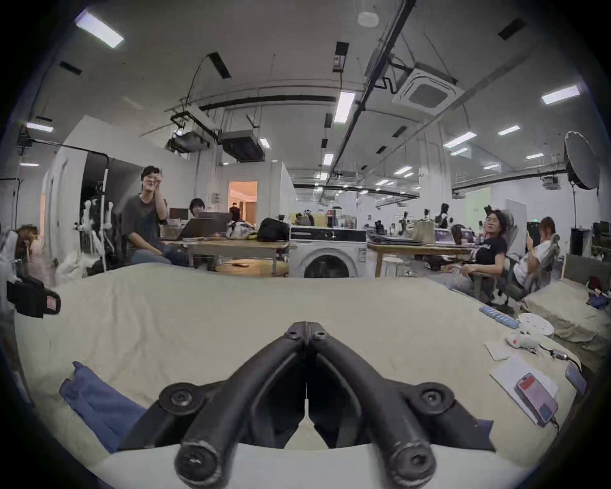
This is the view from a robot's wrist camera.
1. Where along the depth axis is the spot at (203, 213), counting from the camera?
Approx. 137.1 centimetres.
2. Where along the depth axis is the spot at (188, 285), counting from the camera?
Approx. 72.8 centimetres.
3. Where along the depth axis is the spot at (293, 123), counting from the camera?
Approx. 633.1 centimetres.
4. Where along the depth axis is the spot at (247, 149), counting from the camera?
Approx. 490.1 centimetres.
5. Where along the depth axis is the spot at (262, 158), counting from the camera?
Approx. 595.4 centimetres.
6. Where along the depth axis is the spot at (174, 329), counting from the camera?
Approx. 37.3 centimetres.
